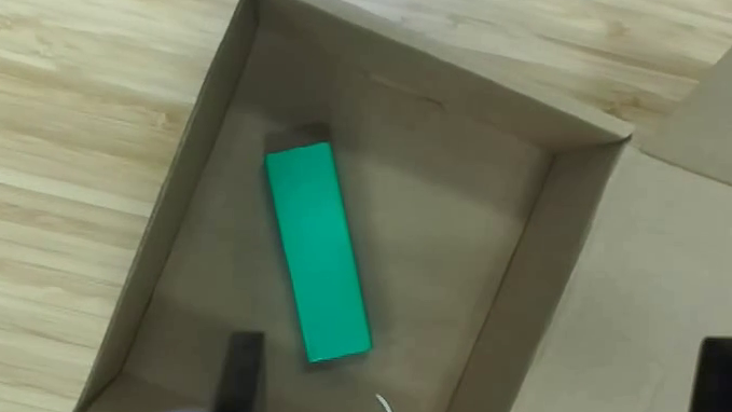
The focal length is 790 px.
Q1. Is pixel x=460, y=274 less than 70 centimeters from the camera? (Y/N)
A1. Y.

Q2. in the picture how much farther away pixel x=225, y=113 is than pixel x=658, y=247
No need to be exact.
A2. 6 centimeters.

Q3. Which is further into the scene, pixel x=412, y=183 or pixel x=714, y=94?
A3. Pixel x=412, y=183.

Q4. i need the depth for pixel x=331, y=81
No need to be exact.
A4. 35 centimeters.

